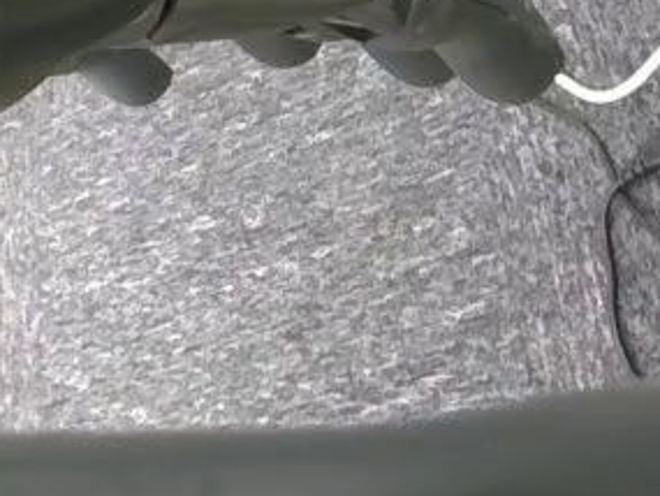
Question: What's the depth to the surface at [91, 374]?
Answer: 82 centimeters

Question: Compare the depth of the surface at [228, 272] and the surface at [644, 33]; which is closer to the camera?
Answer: the surface at [644, 33]

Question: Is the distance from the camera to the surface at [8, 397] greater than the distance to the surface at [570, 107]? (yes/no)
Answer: yes

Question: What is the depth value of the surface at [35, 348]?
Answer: 86 centimeters

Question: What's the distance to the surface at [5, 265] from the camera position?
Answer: 90 centimeters

